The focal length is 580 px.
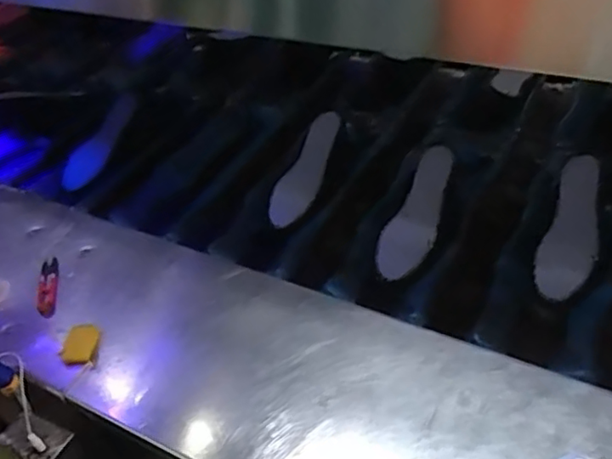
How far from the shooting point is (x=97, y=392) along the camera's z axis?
0.658 m

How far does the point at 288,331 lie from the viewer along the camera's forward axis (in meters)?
0.665

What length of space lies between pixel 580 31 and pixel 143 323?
2.295ft

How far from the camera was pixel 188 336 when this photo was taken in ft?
2.231

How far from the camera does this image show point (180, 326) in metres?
0.693

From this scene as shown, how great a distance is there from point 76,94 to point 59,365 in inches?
27.77

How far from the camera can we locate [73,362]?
68.0 cm

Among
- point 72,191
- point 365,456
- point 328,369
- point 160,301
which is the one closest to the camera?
point 365,456

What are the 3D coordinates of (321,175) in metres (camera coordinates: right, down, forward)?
(0.024, -0.082, 0.886)

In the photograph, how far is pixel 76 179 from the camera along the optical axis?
39.90 inches

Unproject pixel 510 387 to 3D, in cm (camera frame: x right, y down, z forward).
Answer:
(20.5, 15.8, 58.6)

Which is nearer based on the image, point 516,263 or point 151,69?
point 516,263

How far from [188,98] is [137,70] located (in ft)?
0.699

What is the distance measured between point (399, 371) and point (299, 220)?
0.320 m

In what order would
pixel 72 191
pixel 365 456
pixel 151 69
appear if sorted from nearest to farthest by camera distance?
pixel 365 456 < pixel 72 191 < pixel 151 69

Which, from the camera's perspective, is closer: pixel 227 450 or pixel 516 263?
pixel 227 450

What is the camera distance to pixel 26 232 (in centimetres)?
86.6

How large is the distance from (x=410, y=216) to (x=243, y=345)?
0.289 meters

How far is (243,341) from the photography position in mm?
665

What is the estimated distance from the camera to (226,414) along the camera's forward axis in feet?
2.023

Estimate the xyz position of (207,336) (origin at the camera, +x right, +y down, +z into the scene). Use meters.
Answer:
(-0.113, 0.123, 0.675)

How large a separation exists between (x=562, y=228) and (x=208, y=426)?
0.490 m

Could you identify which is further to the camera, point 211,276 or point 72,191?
point 72,191
